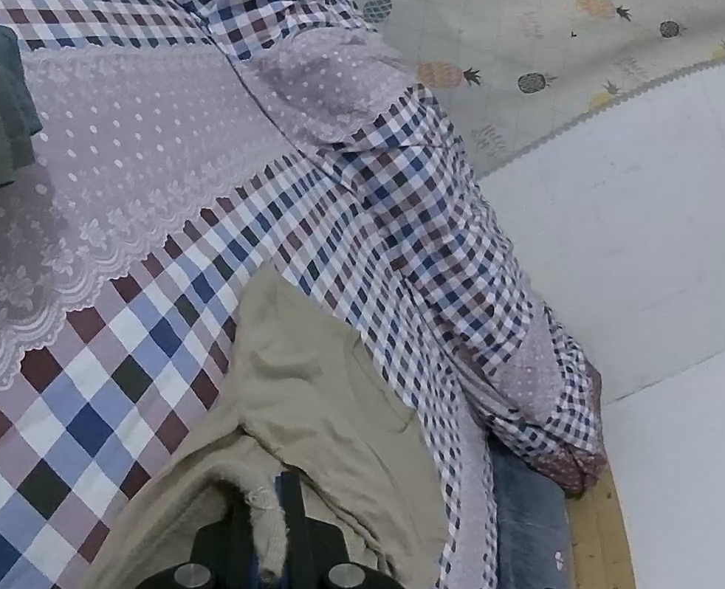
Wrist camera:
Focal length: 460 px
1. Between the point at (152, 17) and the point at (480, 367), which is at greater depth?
Farther: the point at (480, 367)
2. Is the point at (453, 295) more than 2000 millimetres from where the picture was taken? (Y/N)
N
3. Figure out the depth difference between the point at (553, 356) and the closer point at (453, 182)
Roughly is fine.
By about 249 millimetres.
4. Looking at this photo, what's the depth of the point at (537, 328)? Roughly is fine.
The depth is 1188 millimetres.
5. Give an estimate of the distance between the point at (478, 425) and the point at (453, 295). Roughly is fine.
It comes to 436 millimetres.
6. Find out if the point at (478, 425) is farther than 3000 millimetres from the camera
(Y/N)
N
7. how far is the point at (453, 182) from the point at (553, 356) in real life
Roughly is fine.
They're about 592 millimetres apart.
